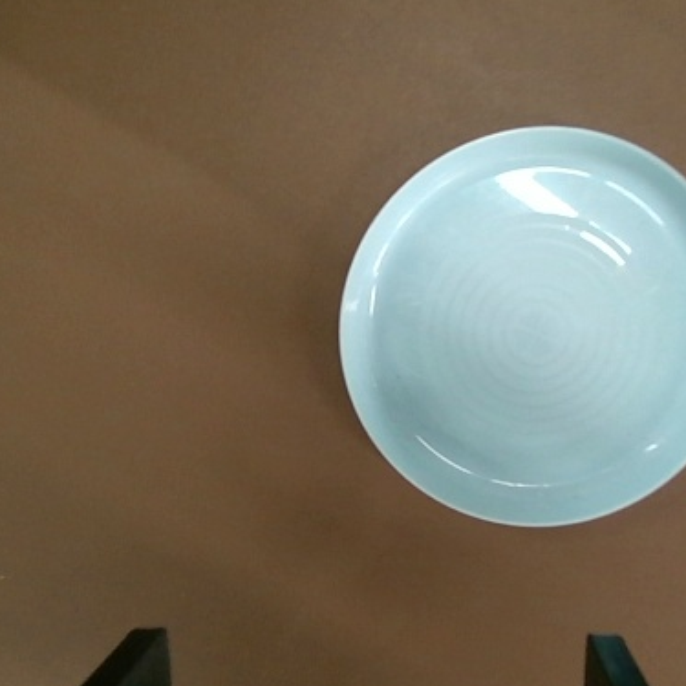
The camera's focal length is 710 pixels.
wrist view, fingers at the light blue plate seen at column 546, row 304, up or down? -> up
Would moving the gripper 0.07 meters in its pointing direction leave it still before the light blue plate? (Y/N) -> Y
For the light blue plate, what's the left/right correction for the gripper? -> 0.066 meters to the right
